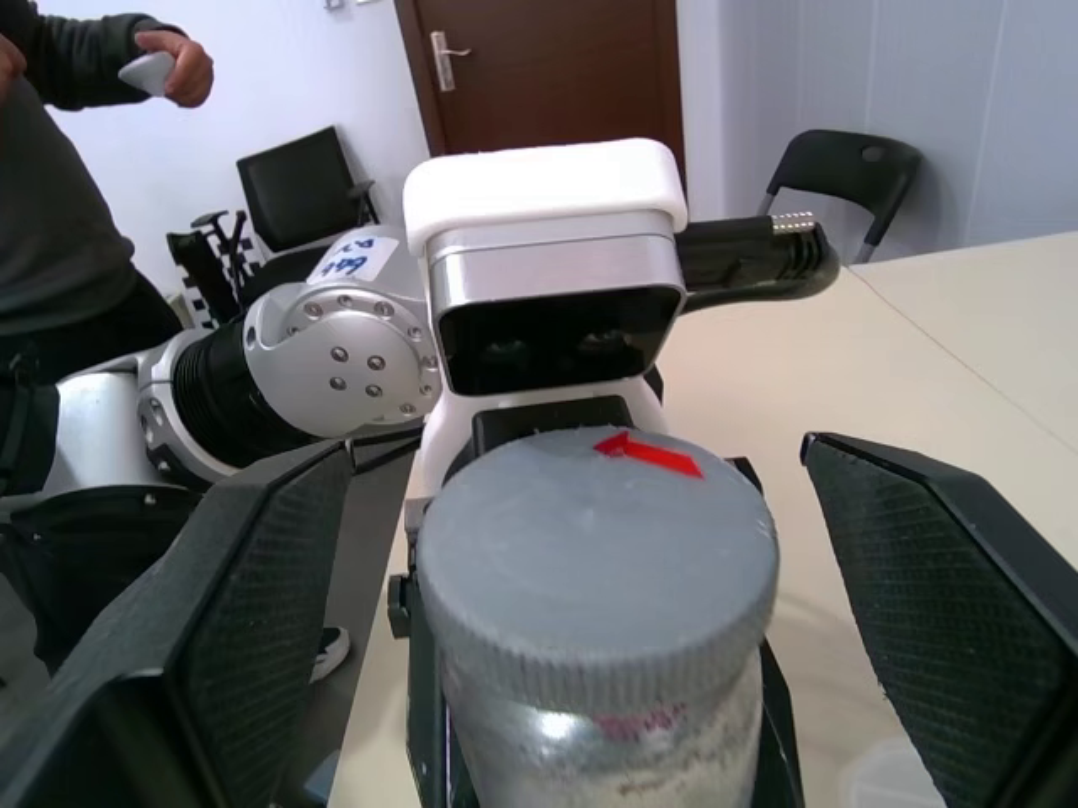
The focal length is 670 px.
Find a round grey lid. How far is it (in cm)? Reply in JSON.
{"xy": [597, 579], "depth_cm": 7.3}
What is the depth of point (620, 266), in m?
0.10
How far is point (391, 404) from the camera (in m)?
0.22
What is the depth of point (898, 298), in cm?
57.9
